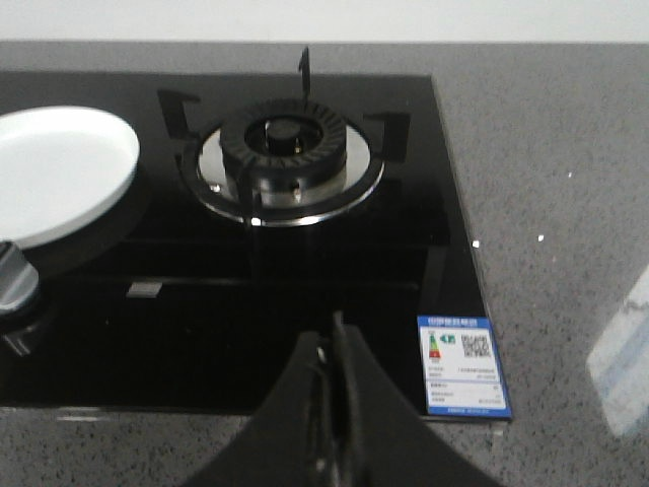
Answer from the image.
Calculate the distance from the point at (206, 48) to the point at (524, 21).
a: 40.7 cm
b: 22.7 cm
a: 40.7 cm
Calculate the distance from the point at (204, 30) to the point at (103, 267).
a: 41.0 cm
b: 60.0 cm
a: 41.0 cm
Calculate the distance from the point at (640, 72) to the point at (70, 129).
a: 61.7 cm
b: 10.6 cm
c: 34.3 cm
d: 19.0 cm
a: 61.7 cm
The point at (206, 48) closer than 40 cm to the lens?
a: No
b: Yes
a: No
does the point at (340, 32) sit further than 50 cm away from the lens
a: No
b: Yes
b: Yes
